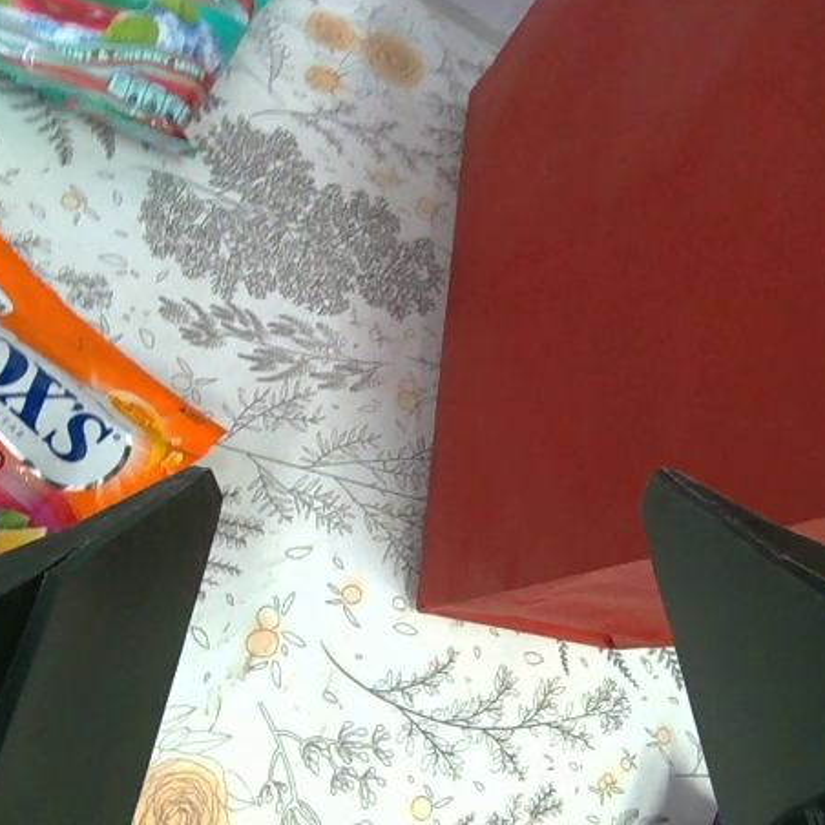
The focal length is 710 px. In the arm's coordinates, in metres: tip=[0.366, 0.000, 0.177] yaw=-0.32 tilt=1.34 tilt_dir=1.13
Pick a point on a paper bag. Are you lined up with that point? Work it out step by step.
Paper bag: at (740, 250)
Spot straight below the gripper: (245, 596)
Error right in the picture ~ 0.086 m
Error up in the picture ~ 0.075 m
Picture right, in the arm's axes = (cos(yaw), sin(yaw)) = (cos(-0.32), sin(-0.32)) = (0.949, -0.315)
Picture up, in the arm's axes = (-sin(yaw), cos(yaw)) = (0.315, 0.949)
Move = error right * picture right + error up * picture up = 0.086 * (0.949, -0.315) + 0.075 * (0.315, 0.949) = (0.105, 0.044) m
Goal = tip + move = (0.366, 0.000) + (0.105, 0.044) = (0.471, 0.044) m
Distance to move = sqrt(0.105**2 + 0.044**2) = 0.114 m
Lined up (within 0.02 m)? 0.114 >= 0.02, so no
